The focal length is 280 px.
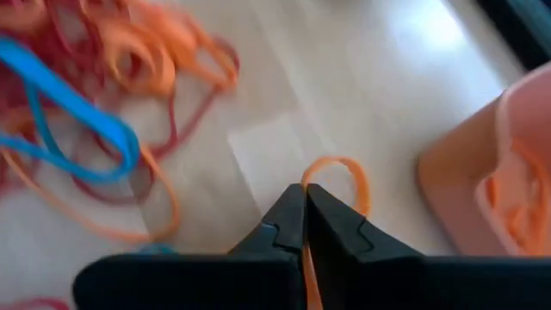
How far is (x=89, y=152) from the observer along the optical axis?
122mm

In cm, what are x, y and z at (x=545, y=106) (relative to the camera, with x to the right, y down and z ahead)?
(16.0, -2.9, 16.3)

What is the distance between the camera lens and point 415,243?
15.0cm

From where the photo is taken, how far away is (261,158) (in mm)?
142

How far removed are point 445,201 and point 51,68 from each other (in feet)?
0.657

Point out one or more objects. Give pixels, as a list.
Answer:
- strand (307, 263)
- orange rubber band (339, 176)

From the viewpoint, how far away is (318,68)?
0.557 ft

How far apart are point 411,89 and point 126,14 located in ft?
0.563

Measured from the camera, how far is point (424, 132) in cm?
17.6

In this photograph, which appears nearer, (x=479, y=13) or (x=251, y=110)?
(x=251, y=110)

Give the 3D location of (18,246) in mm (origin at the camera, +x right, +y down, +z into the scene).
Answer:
(-99, 36, 107)

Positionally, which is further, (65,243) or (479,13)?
(479,13)

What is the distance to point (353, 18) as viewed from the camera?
19.1 cm

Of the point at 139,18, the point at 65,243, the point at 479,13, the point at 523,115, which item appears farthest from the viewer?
the point at 479,13

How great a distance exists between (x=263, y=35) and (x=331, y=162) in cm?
8.6

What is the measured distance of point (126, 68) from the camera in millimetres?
132

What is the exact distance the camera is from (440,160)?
0.142m

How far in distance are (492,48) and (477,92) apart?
0.169ft
